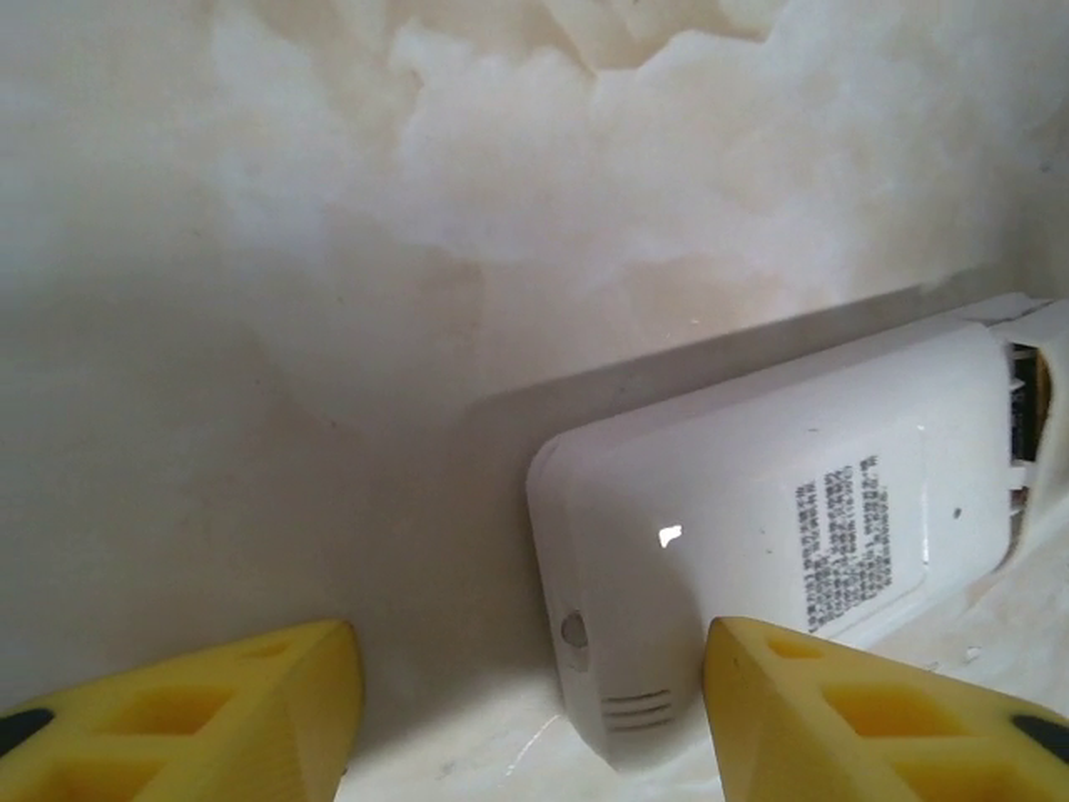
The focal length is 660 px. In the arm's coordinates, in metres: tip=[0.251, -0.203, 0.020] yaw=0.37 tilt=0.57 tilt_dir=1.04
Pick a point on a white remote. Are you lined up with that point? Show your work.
White remote: at (752, 503)
Where the gripper would land: (501, 620)
Offset right in the image ≈ 0.031 m
Offset up in the image ≈ 0.020 m
Image right, in the arm's axes = (cos(yaw), sin(yaw)) = (cos(0.37), sin(0.37)) = (0.932, 0.362)
Image up, in the arm's axes = (-sin(yaw), cos(yaw)) = (-0.362, 0.932)
Move = offset right × image right + offset up × image up = 0.031 × (0.932, 0.362) + 0.020 × (-0.362, 0.932) = (0.022, 0.030) m
Goal = tip + move = (0.251, -0.203) + (0.022, 0.030) = (0.273, -0.173) m
Distance to move = √(0.022² + 0.030²) = 0.037 m
Lined up (within 0.02 m)? 0.037 ≥ 0.02, so no
